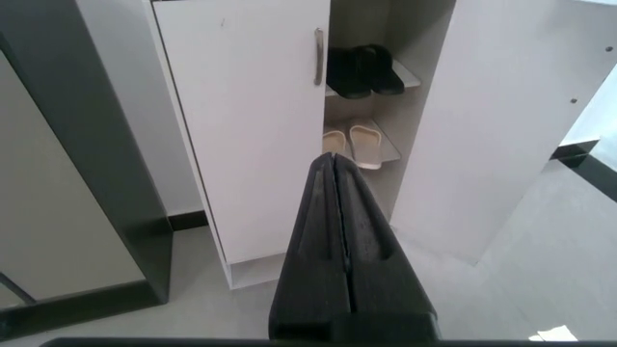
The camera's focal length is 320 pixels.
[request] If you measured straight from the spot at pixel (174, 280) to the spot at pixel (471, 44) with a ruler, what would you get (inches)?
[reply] 36.7 inches
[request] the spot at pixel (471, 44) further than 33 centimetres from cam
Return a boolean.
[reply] true
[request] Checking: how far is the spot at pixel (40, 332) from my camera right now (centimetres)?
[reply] 78.5 centimetres
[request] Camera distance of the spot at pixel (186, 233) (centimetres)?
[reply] 101.1 centimetres
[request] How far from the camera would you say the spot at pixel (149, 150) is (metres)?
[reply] 0.828 metres
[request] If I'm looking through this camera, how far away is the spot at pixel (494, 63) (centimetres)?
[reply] 55.9 centimetres
